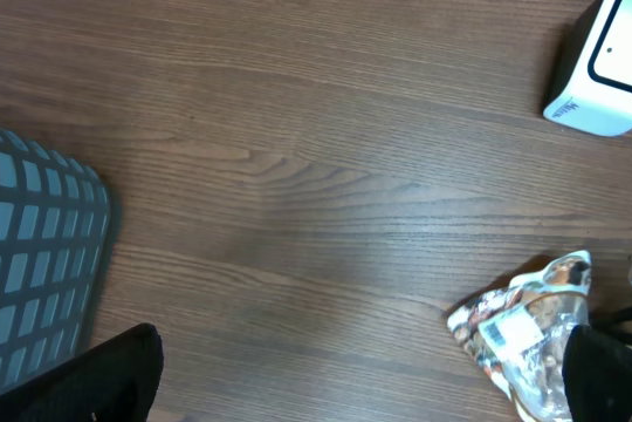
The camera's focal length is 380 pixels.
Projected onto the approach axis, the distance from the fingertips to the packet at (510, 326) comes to 0.218 m.
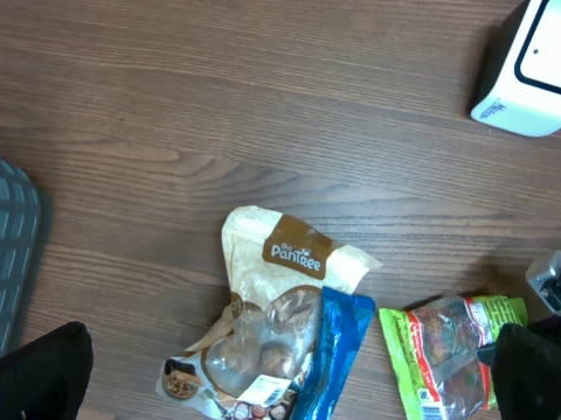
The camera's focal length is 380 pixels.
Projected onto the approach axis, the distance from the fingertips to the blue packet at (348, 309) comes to 0.226 m.
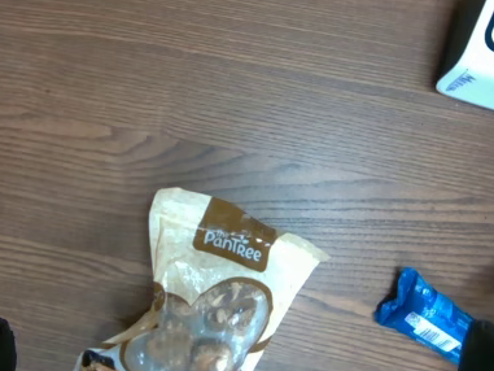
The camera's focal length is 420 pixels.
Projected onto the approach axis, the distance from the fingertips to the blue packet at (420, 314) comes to 0.222 m.
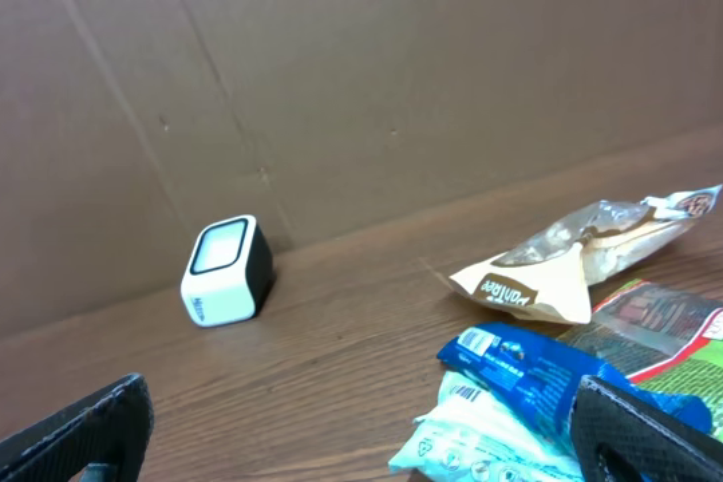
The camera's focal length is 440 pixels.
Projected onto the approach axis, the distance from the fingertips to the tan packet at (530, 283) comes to 0.221 m.
